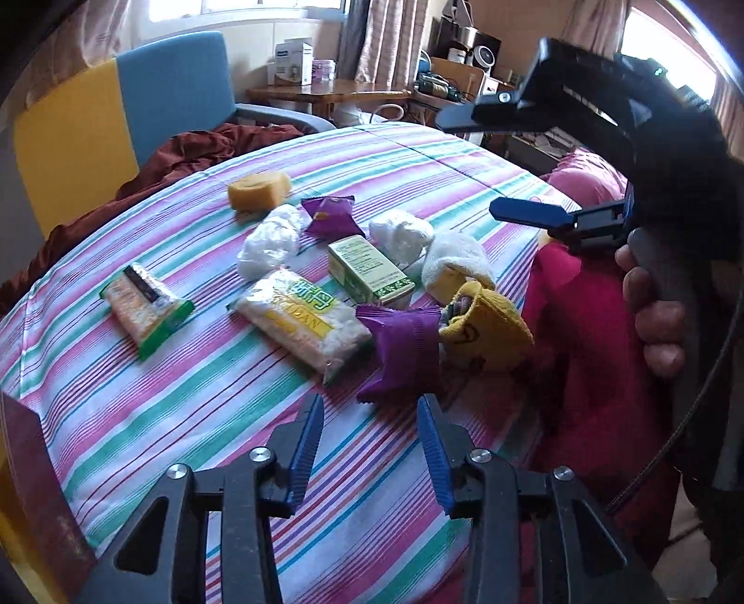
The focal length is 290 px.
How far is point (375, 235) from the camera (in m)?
0.25
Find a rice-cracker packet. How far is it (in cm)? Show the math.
Pixel: (298, 321)
Endpoints: (282, 346), (324, 291)
Size in pixels = sqrt((324 - 282)**2 + (346 - 291)**2) = 69 px
True size ~ 4.7 cm
Distance from the camera = focal length * true size / size in pixels = 290 * 4.7 / 69 = 19.8 cm
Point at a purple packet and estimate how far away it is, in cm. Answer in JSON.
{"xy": [402, 353], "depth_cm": 15.8}
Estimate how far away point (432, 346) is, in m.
0.16
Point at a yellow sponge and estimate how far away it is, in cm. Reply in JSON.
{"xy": [258, 186], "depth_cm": 26.4}
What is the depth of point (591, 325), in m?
0.14
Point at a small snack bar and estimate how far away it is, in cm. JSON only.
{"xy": [144, 302], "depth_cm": 17.6}
